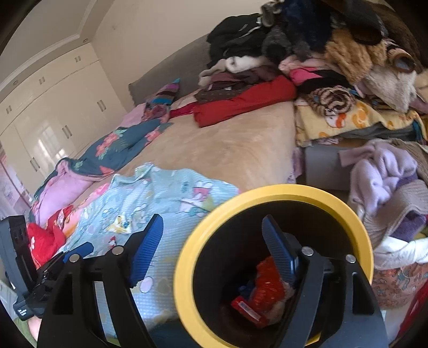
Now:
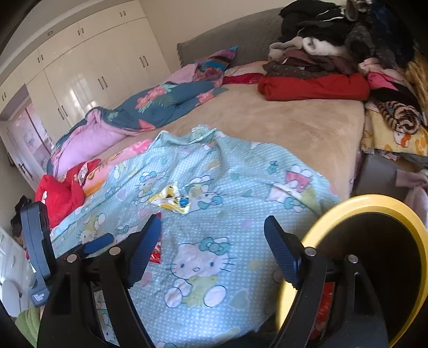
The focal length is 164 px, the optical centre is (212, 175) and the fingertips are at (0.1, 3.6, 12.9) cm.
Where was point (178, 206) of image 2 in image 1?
[123, 228]
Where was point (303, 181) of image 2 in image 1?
[205, 192]
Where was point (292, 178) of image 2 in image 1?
[197, 192]
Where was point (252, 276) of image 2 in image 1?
[168, 267]
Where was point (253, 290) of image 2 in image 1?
[171, 278]
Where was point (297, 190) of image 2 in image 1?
[200, 200]
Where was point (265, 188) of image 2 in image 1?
[178, 204]
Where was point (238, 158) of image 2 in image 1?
[164, 185]
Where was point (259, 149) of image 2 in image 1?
[177, 175]
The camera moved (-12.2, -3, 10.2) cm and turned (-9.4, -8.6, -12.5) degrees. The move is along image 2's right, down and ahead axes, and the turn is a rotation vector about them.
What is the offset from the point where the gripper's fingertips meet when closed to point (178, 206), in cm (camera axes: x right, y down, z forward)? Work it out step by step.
In image 1: (123, 228)
Lens distortion: too large to triangulate
Depth by eye: about 28.9 cm
Right of the camera: about -6.3 cm
Down from the camera: about 5.5 cm
Offset = (right, down, depth) - fingertips = (-6.3, 5.5, 28.9) - (0.1, 3.6, 12.9) = (-6.4, 1.9, 16.0) cm
Between the fingers? no
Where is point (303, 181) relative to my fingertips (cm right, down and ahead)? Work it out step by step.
In image 1: (205, 192)
Lens distortion: too large to triangulate
Depth by eye: about 25.2 cm
Right of the camera: about 15.7 cm
Down from the camera: about 1.0 cm
Offset = (right, down, depth) - fingertips = (15.7, 1.0, 25.2) - (0.1, 3.6, 12.9) = (15.6, -2.6, 12.3) cm
Between the fingers? no
